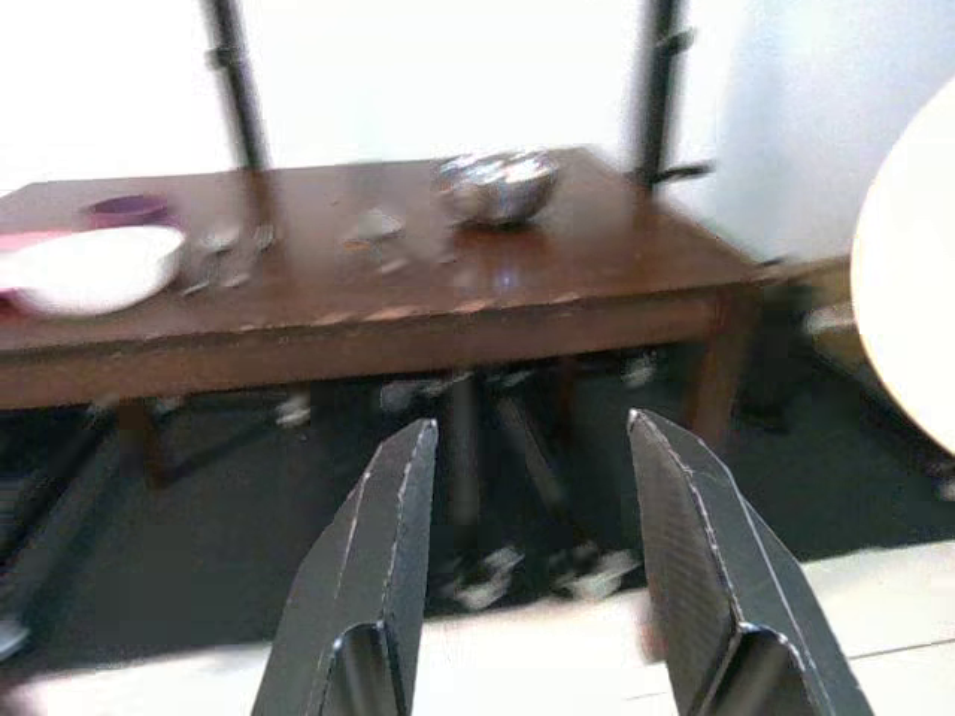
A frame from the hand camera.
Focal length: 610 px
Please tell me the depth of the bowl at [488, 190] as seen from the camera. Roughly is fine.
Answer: The bowl at [488, 190] sits about 70 centimetres away.
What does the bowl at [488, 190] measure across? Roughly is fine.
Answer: I'd say 14 centimetres.
